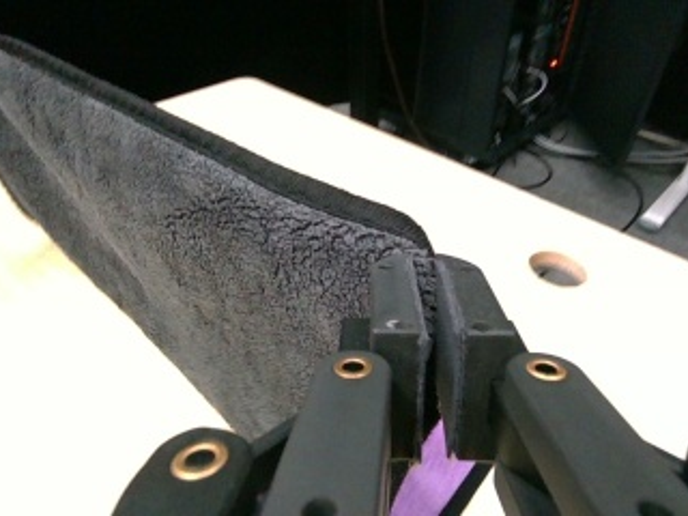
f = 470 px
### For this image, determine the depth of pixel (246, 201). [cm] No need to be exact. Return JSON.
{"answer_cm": 13}

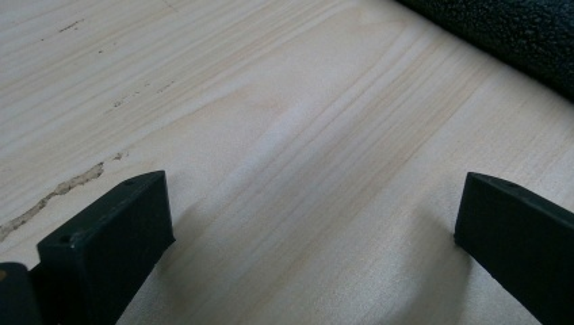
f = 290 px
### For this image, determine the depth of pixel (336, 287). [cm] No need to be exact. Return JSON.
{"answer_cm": 9}

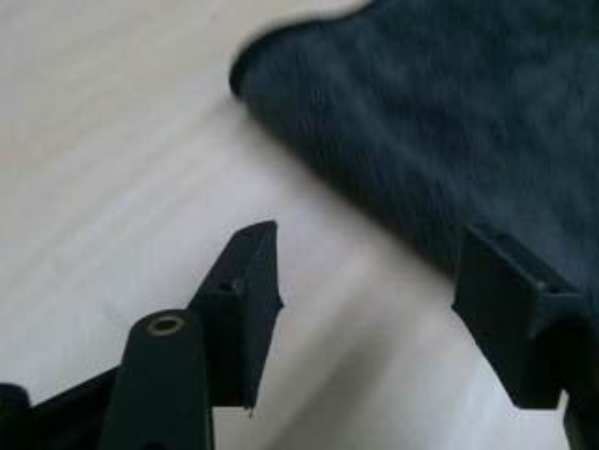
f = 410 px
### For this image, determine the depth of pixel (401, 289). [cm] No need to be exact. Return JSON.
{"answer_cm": 14}

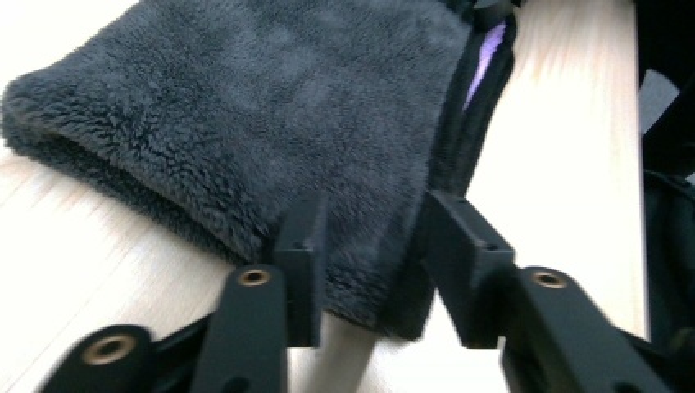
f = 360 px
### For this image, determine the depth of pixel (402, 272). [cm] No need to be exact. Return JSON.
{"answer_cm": 11}

